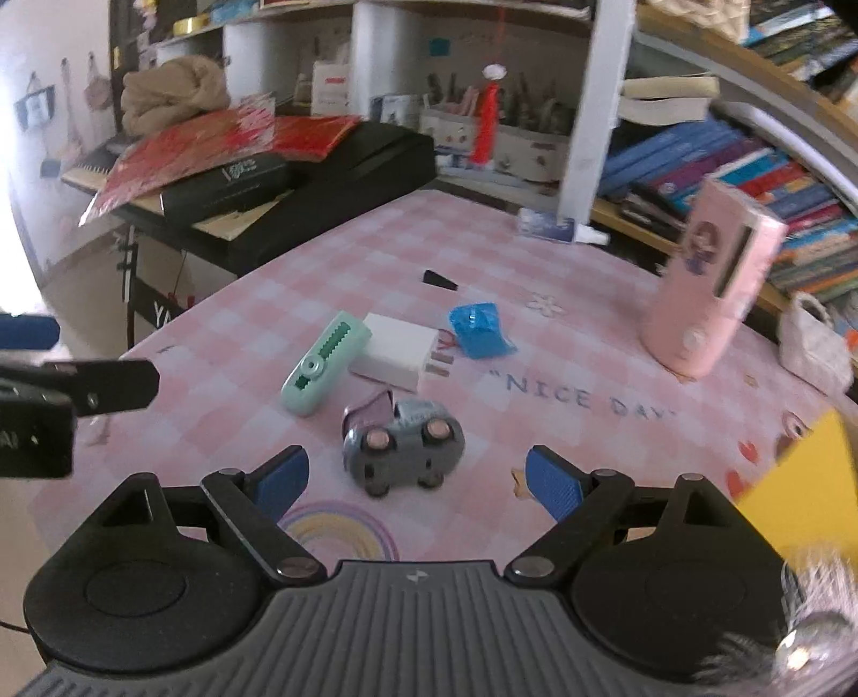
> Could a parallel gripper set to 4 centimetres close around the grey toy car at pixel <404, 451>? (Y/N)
N
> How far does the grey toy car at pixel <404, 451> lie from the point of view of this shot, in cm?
18.7 centimetres
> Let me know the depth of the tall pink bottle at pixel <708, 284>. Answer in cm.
25.1 centimetres
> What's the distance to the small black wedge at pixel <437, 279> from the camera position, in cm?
36.3 centimetres
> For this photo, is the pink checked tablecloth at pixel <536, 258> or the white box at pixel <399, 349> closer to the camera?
The white box
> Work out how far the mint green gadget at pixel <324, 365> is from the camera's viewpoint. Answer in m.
0.238 metres
